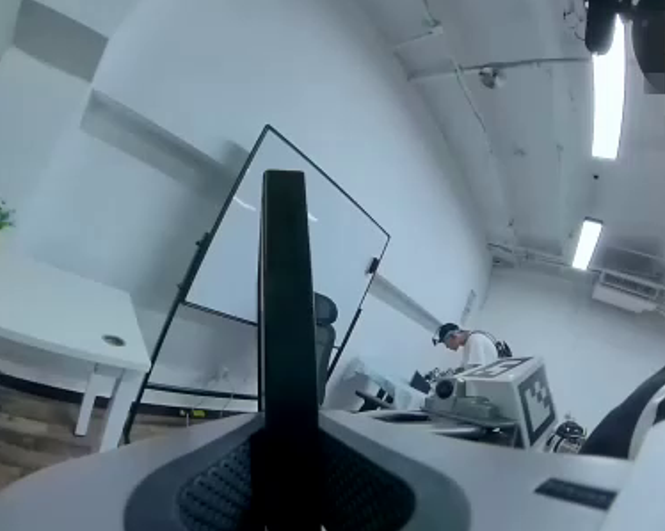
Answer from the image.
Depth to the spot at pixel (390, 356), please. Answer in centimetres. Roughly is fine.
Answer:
291 centimetres
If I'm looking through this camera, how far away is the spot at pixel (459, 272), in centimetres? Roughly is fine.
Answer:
370 centimetres
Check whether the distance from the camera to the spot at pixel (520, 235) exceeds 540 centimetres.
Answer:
No
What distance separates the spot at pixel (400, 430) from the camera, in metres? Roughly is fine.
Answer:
0.08 metres
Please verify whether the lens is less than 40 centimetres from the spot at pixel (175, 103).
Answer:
No
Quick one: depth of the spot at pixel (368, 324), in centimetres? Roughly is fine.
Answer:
248 centimetres
